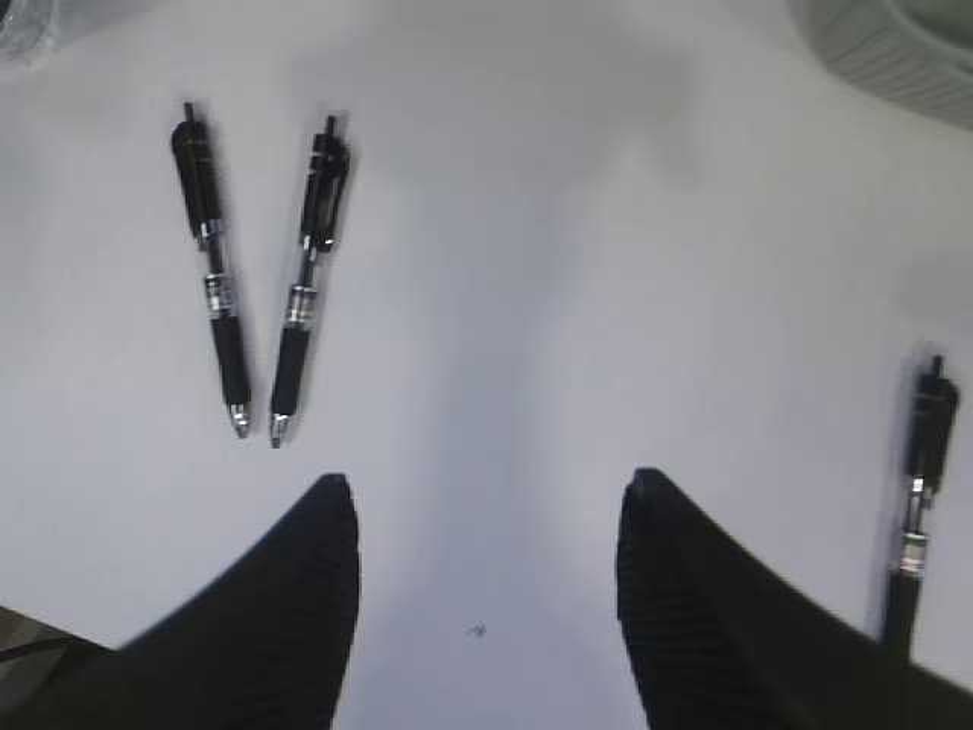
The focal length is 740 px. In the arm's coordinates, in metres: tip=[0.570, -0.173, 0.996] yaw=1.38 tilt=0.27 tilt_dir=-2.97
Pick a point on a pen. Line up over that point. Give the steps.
Pen: at (329, 158)
Going straight down, the gripper lands at: (520, 314)
Error right in the picture ≈ -0.082 m
Error up in the picture ≈ 0.066 m
Picture right, in the arm's axes = (cos(yaw), sin(yaw)) = (cos(1.38), sin(1.38)) = (0.190, 0.982)
Picture up, in the arm's axes = (-sin(yaw), cos(yaw)) = (-0.982, 0.190)
Move = error right × picture right + error up × picture up = -0.082 × (0.190, 0.982) + 0.066 × (-0.982, 0.190) = (-0.080, -0.068) m
Target = tip + move = (0.570, -0.173) + (-0.080, -0.068) = (0.490, -0.241) m
Length of the move = √((-0.080)² + (-0.068)²) = 0.105 m
Already lined up (within 0.02 m)? 0.105 ≥ 0.02, so no
